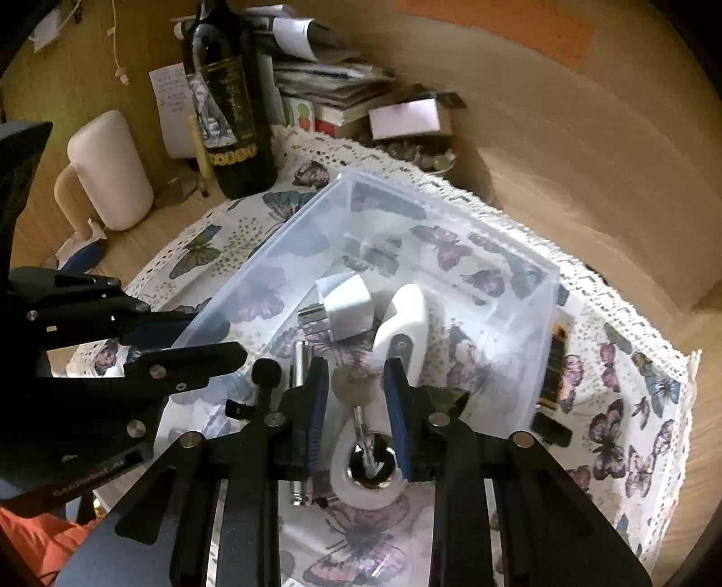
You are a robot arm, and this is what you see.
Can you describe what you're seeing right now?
My black gripper is reaching over a clear plastic bin holding a few small items, on a table with a butterfly-patterned cloth, with a mug, a bottle and a pile of papers behind it.
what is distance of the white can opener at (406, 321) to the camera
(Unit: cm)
17.9 cm
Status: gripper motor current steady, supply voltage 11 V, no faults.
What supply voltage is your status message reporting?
11 V
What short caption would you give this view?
Gripper above a bin of small items
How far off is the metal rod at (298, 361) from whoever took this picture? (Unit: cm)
17.1 cm
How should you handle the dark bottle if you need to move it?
Grip it firmly and keep it upright.
